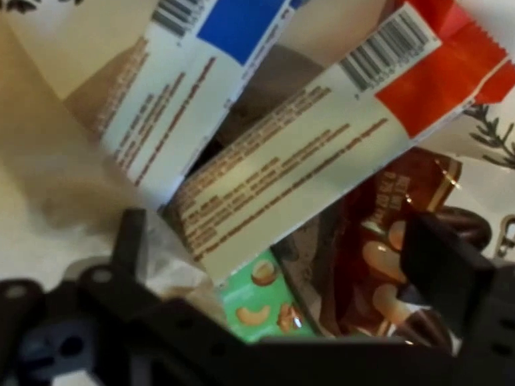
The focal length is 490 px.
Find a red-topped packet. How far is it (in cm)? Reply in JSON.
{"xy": [429, 67], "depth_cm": 14.3}
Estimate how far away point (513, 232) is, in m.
0.181
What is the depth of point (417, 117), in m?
0.146
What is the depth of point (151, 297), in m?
0.107
